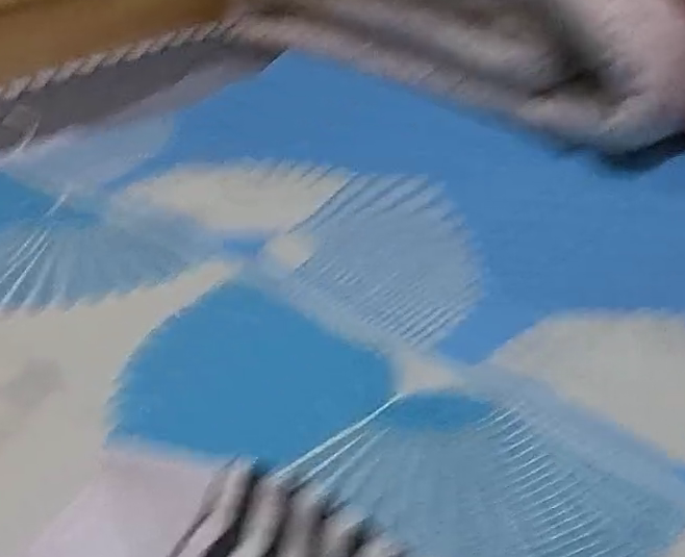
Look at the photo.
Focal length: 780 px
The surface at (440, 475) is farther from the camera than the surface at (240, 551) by 54 millimeters.
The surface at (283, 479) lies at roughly 300 millimeters from the camera.
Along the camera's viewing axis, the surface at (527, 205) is 532 millimeters out.
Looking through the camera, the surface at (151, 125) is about 662 millimeters away.
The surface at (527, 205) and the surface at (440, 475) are 278 millimeters apart.
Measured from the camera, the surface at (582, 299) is 428 millimeters away.
